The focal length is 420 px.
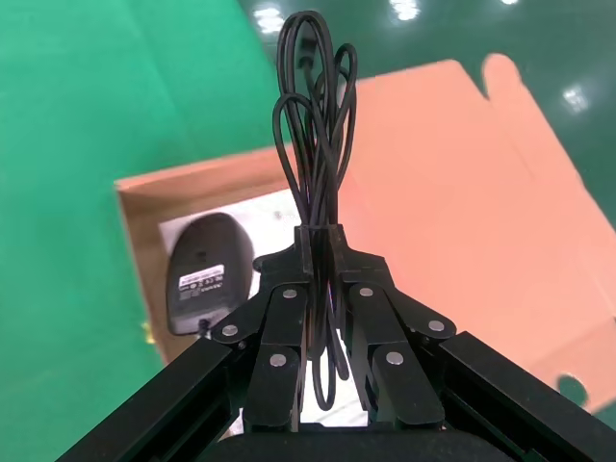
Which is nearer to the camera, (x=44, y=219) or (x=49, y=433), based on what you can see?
(x=49, y=433)

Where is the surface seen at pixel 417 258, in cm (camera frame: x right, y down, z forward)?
(9.4, 2.4, 36.7)

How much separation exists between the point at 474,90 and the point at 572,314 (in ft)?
0.85

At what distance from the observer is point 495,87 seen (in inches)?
19.75

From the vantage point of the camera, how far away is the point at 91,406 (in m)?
0.28

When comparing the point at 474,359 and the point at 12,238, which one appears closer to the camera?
the point at 474,359

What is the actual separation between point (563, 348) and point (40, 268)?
45.0cm

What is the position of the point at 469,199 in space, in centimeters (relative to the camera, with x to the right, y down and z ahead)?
(15.8, -3.1, 41.7)

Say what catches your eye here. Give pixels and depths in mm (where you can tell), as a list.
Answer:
- mouse (208,270)
- cord (316,135)
- lid (479,213): 416 mm

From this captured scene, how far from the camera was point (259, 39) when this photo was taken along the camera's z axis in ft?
1.56

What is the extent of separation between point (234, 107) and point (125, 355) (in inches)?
10.10

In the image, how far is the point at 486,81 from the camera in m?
0.50

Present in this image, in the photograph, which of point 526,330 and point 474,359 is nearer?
point 474,359

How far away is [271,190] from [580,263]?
0.33 metres

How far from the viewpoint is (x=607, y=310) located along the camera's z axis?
428 millimetres

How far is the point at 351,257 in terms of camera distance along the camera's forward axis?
0.14 m

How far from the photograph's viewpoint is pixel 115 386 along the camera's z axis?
0.29 metres

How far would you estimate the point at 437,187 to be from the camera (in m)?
0.41
